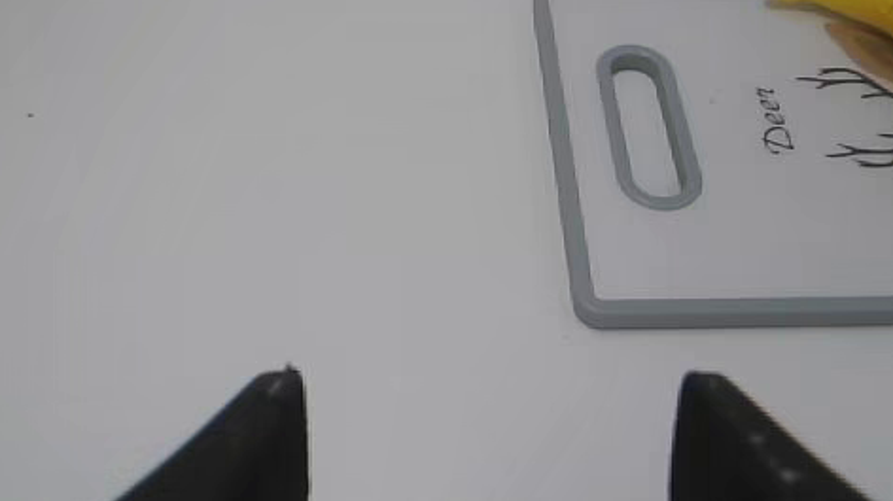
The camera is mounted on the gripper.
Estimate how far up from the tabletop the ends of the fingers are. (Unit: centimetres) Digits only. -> 22.7
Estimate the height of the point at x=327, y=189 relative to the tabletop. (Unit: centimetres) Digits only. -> 0.0
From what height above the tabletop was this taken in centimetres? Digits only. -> 34.0
